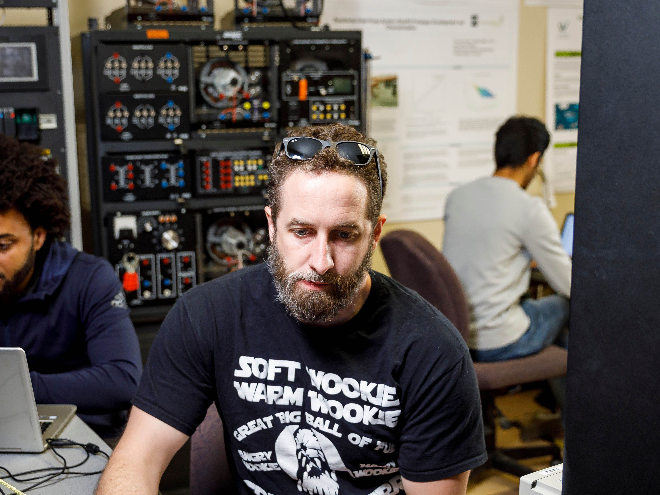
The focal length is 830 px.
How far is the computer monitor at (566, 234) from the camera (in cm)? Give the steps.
Endpoints: (570, 213), (568, 255)
Actual size: about 18.1 cm
Size in the image = sqrt((570 - 568)^2 + (255 - 213)^2) = 42 px
Distance from the camera = focal length * actual size / size in the image = 830 * 18.1 / 42 = 357.7 cm
